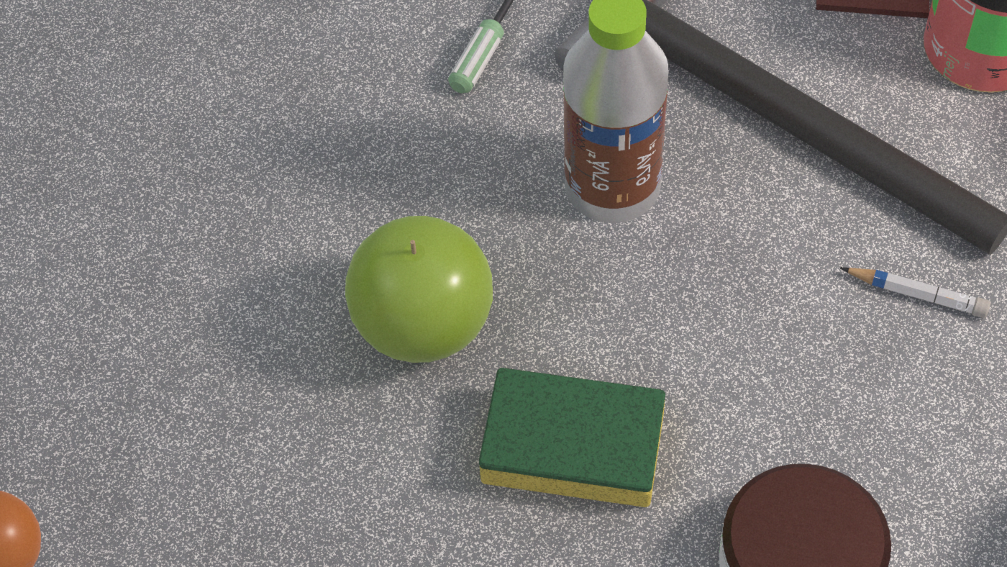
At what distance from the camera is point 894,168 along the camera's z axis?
1054mm

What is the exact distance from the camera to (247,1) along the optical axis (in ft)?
3.84

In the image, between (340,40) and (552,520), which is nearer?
(552,520)

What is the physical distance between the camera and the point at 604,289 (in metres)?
1.04

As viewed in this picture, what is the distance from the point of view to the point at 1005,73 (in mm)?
1090

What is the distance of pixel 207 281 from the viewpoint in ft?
3.47

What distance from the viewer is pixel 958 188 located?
1045 millimetres

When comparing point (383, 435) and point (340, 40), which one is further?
point (340, 40)

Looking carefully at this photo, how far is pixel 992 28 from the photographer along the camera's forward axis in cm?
105.7

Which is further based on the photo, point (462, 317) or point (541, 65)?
point (541, 65)

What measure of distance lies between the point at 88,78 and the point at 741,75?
1.327ft

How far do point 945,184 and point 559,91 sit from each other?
23.9 cm

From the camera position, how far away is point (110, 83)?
113.7 cm

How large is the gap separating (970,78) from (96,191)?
52.9 centimetres

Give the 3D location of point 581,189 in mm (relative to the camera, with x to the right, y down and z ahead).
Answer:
(45, -54, 1053)

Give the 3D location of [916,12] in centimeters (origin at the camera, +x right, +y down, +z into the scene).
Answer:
(25.7, -16.9, 113.9)

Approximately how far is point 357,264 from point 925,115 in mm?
365
